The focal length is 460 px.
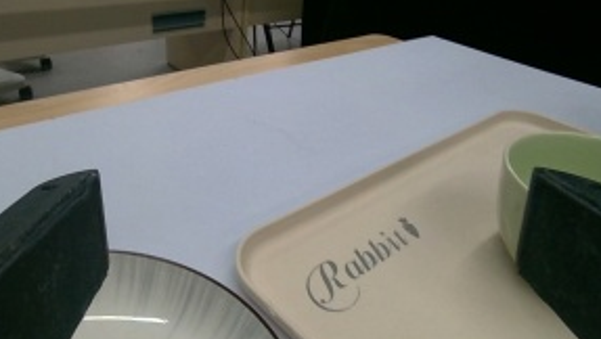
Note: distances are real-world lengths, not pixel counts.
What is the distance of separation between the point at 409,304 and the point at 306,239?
7.0 cm

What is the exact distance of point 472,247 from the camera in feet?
0.978

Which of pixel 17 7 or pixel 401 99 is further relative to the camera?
pixel 17 7

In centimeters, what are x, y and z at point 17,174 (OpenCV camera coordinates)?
(-19.9, 0.4, 30.3)

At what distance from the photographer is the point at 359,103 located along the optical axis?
0.482 meters

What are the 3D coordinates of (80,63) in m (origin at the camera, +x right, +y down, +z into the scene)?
(-1.013, -0.487, 2.002)

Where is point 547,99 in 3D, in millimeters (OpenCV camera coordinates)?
(288, -82, 554)

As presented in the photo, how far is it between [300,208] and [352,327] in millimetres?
86

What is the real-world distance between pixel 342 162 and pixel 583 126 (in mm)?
288

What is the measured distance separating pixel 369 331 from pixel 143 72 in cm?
200.0

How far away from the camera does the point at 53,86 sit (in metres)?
1.768

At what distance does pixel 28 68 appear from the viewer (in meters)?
1.882

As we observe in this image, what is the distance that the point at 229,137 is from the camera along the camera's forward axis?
388 mm

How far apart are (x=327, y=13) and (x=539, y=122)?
1.117 meters

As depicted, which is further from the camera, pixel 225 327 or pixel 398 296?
pixel 398 296

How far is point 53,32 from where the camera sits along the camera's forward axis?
1251mm

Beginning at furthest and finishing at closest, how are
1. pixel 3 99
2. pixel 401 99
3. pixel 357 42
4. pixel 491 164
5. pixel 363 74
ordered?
1. pixel 3 99
2. pixel 357 42
3. pixel 363 74
4. pixel 401 99
5. pixel 491 164

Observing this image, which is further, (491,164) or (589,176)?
(491,164)

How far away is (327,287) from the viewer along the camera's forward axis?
0.251 m

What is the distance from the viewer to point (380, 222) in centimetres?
30.7

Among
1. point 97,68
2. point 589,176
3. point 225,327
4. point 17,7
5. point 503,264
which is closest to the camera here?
point 225,327

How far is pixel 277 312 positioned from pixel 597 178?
0.230 metres

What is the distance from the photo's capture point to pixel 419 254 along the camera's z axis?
286 millimetres
